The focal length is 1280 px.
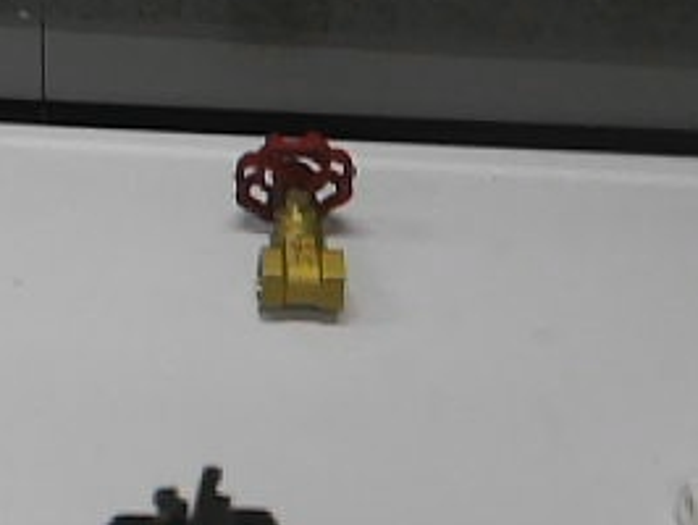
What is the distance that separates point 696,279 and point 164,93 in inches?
9.96

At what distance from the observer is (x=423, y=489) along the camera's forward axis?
456 mm

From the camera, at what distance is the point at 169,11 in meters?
0.577

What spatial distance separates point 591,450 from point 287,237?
0.143 m

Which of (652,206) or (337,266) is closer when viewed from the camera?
(337,266)

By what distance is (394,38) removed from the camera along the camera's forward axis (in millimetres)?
597

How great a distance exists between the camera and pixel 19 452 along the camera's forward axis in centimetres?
44.2

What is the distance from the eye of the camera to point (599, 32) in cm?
60.3

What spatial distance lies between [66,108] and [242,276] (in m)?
0.143

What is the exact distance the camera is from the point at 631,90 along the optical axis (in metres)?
0.629

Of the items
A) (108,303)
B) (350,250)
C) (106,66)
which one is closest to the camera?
(108,303)

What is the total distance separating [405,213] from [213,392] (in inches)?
5.79

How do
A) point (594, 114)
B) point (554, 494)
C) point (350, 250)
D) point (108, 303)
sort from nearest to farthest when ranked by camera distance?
point (554, 494) < point (108, 303) < point (350, 250) < point (594, 114)

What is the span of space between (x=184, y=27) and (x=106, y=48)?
0.038 metres

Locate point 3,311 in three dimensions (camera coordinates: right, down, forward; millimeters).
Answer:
(-137, 19, 499)

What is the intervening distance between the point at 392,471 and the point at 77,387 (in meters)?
0.120

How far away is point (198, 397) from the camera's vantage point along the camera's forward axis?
47.6cm

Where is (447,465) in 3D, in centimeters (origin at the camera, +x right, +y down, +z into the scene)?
(3.5, 7.3, 46.7)

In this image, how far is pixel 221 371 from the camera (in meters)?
0.490

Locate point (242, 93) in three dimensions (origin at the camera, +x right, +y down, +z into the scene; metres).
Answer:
(-0.051, -0.081, 0.614)

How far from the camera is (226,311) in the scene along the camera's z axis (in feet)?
1.696

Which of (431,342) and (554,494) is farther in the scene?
(431,342)

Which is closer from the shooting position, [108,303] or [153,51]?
[108,303]
